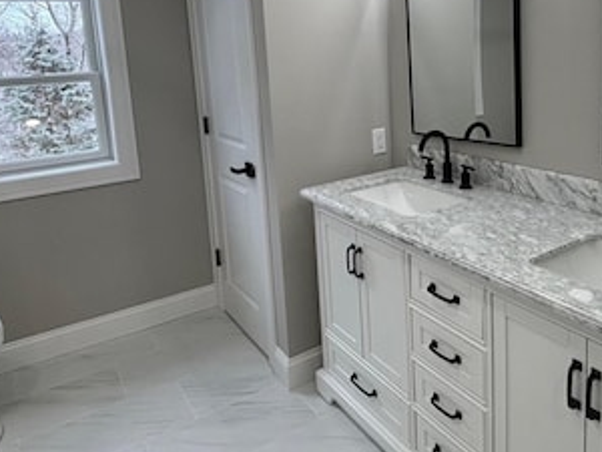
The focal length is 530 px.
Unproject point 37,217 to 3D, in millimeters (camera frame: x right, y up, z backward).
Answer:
(-1301, 75, -2860)

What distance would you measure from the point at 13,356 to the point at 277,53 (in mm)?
2067

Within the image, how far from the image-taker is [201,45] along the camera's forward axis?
283 cm

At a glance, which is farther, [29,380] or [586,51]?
[29,380]

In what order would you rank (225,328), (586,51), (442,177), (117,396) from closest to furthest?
(586,51), (442,177), (117,396), (225,328)

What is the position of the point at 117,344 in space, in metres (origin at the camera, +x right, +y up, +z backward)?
(-0.96, -0.59, -3.15)

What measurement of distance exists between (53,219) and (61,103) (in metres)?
0.60

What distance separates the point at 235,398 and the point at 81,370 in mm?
878

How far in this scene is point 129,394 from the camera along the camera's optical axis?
8.88ft

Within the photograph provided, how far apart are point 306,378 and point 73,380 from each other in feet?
3.75

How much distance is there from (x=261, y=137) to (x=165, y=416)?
1.26 meters

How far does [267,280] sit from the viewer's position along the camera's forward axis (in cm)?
264

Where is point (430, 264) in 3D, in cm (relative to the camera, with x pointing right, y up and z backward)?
(40, -10, -164)

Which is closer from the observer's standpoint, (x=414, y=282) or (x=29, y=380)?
(x=414, y=282)

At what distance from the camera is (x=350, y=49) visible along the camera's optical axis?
231 cm

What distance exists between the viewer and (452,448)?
5.81ft

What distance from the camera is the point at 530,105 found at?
184 cm

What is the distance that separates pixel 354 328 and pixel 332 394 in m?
0.42

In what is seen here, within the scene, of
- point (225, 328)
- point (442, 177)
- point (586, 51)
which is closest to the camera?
point (586, 51)

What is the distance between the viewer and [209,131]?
3029 mm

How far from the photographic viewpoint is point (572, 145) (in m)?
1.73

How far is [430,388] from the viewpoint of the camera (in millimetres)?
1806

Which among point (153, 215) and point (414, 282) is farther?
point (153, 215)
